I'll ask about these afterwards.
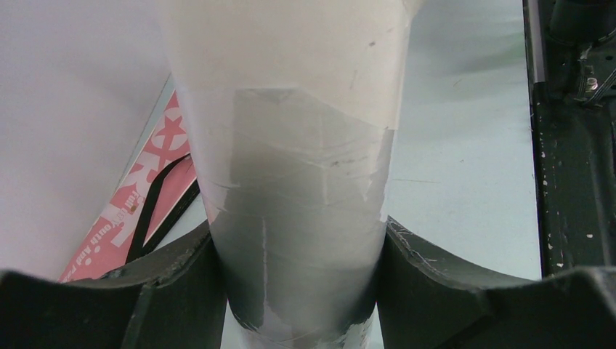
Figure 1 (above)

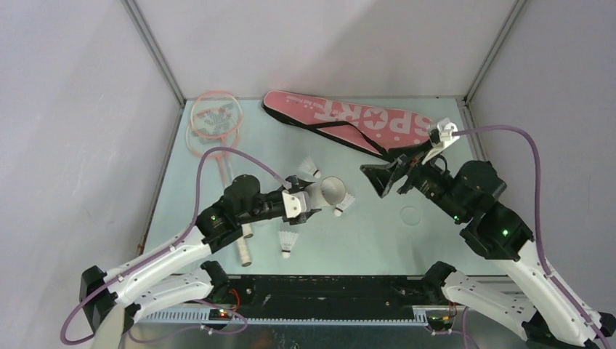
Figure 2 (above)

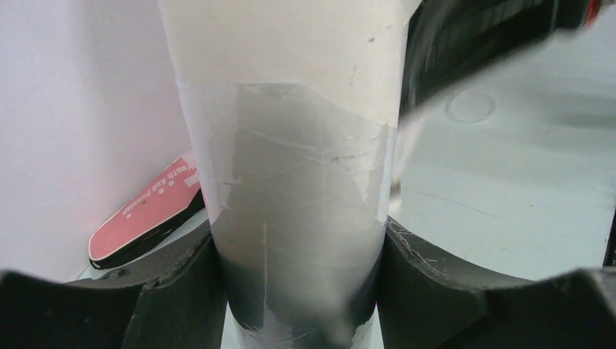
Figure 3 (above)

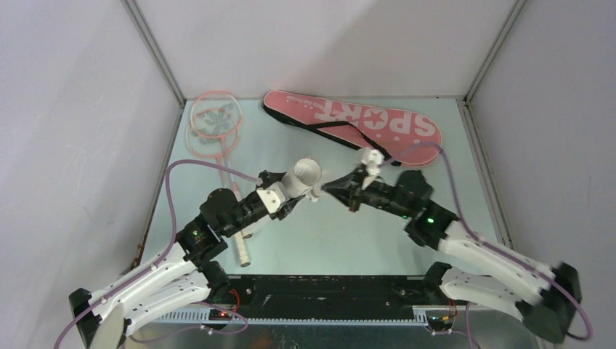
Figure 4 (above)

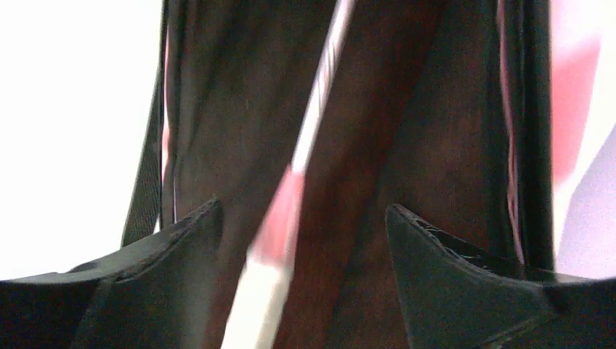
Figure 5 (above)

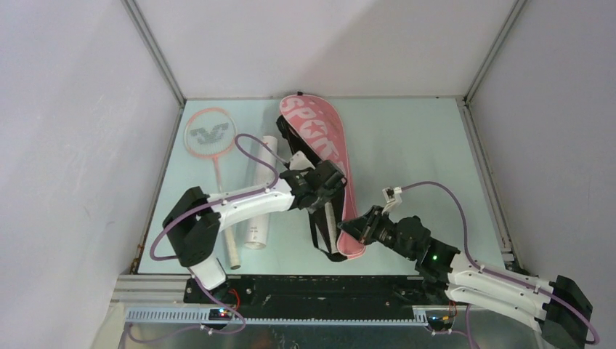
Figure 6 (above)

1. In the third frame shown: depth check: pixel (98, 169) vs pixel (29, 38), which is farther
pixel (98, 169)
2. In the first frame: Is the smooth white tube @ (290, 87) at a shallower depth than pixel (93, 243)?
Yes
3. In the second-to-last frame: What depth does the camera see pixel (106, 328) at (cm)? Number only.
6.6
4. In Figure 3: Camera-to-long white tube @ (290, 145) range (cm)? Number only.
7.2
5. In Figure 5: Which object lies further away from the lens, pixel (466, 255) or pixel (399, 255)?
pixel (399, 255)
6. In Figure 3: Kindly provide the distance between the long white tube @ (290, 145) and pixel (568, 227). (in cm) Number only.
40.2
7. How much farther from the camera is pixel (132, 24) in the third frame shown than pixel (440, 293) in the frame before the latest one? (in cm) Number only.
48.1
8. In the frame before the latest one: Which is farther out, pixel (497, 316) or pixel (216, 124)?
pixel (216, 124)
